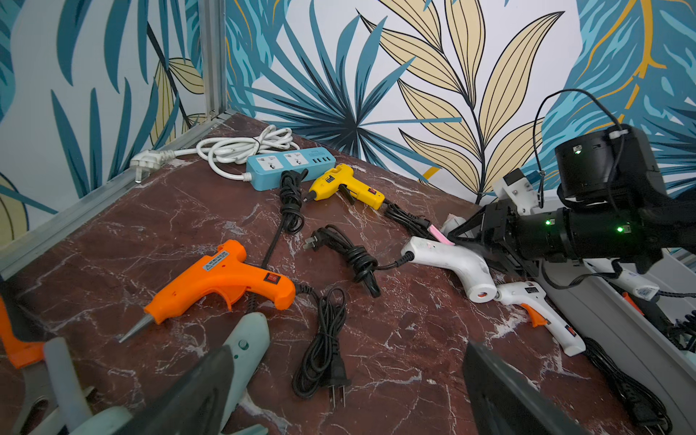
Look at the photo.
Query: Is the x-value of the orange glue gun seen at (x=221, y=274) larger than that of the yellow glue gun seen at (x=337, y=180) in the image?
(1) yes (2) no
Result: 2
Query: If the photo is rotated 180 degrees, on which side of the orange glue gun seen at (x=221, y=274) does the yellow glue gun seen at (x=337, y=180) appear, left or right?
(1) left (2) right
Result: 1
Query: Should the photographer's focus distance for the orange glue gun seen at (x=221, y=274) be set nearer or farther compared with that for the yellow glue gun seen at (x=337, y=180)?
(1) farther (2) nearer
Result: 2
